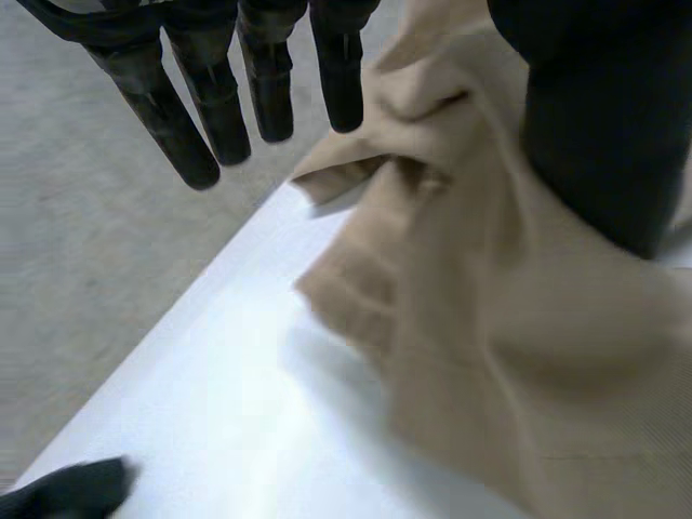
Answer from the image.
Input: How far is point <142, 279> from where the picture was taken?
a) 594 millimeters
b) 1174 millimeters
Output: a) 594 millimeters
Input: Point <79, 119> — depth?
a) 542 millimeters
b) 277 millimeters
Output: a) 542 millimeters
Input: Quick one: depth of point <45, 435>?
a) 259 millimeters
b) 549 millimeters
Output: b) 549 millimeters
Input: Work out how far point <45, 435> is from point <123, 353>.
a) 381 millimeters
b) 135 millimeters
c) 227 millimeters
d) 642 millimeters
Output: b) 135 millimeters
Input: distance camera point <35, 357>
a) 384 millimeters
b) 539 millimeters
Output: b) 539 millimeters
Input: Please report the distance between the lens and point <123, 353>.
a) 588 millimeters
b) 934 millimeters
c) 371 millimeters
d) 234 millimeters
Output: a) 588 millimeters
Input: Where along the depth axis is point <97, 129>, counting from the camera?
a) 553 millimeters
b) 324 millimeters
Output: a) 553 millimeters
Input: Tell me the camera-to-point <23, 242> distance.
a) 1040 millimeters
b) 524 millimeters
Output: b) 524 millimeters
